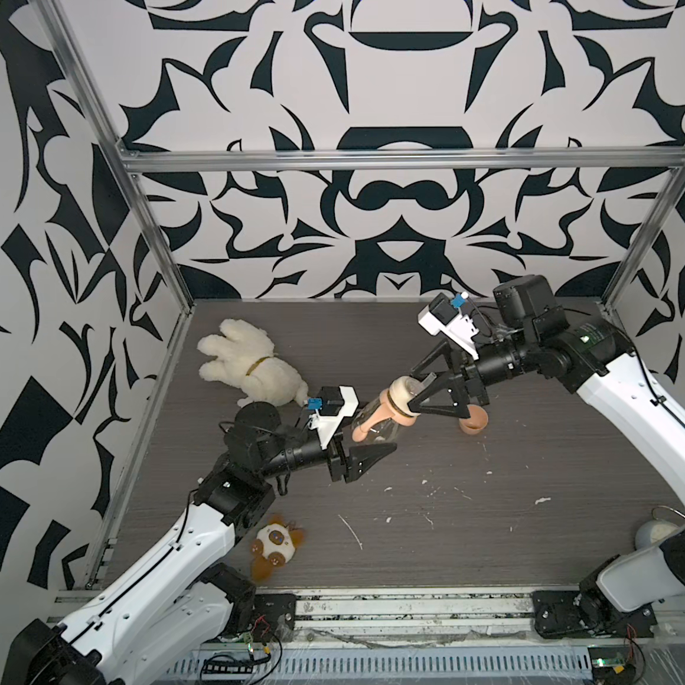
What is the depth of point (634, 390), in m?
0.47
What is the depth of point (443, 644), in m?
0.73
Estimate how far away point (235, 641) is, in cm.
72.1
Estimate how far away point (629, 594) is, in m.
0.61
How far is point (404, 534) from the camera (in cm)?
84.8
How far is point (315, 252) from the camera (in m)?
1.14
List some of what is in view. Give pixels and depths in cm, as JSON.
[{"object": "small brown white plush toy", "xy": [276, 544], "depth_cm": 80.5}, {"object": "white perforated cable duct", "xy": [434, 663], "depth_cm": 71.9}]
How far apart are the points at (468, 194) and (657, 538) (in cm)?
79.0
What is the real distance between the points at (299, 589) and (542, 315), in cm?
62.3
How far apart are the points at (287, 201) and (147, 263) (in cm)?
38.0
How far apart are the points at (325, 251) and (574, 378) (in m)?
0.79
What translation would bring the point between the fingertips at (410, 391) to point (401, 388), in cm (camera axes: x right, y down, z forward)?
-1.3, -0.6, -0.9
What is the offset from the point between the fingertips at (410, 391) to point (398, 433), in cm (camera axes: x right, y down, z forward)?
-1.7, 6.3, 2.1
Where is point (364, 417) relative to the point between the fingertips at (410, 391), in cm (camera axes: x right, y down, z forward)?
-6.8, 4.7, 6.8
